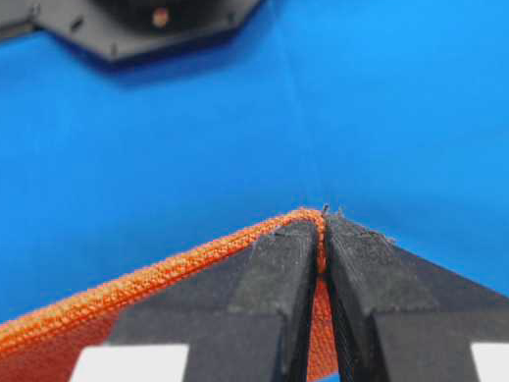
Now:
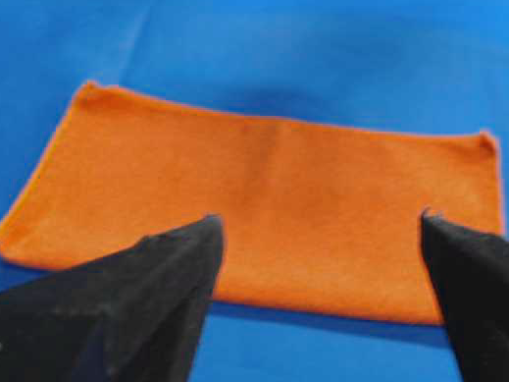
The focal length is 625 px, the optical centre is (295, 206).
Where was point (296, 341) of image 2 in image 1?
out of view
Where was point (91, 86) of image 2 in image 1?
out of view
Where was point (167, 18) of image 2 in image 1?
out of view
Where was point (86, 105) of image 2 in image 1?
out of view
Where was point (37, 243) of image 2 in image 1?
out of view
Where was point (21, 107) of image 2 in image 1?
out of view
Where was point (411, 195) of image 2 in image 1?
out of view
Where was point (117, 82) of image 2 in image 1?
out of view
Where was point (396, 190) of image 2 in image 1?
out of view
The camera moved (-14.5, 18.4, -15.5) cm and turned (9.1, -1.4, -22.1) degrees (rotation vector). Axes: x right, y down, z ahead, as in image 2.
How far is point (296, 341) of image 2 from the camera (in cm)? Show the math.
Match in image 1: out of view, so can't triangulate
Depth ~ 34.2 cm
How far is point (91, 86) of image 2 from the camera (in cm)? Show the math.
Match in image 1: out of view, so can't triangulate
Depth ~ 44.7 cm
